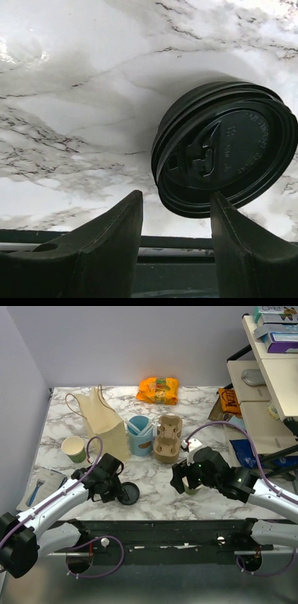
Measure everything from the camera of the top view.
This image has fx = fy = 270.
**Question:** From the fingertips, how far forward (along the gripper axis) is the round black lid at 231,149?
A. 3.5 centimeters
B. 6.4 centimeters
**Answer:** A. 3.5 centimeters

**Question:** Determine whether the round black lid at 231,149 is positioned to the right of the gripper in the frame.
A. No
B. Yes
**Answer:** B. Yes

